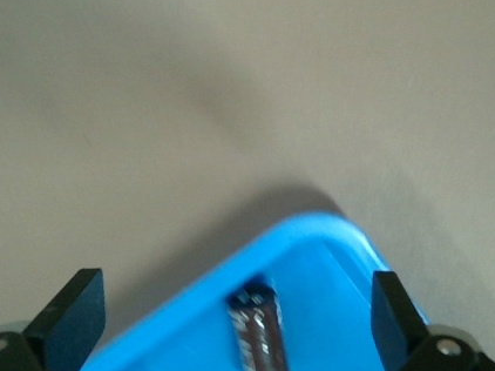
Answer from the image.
gripper advance to level with the capacitor at column 260, row 343 = 9.2 centimetres
the capacitor at column 260, row 343 in-plane end effector correction = Right 0.7 centimetres, then down 7.3 centimetres
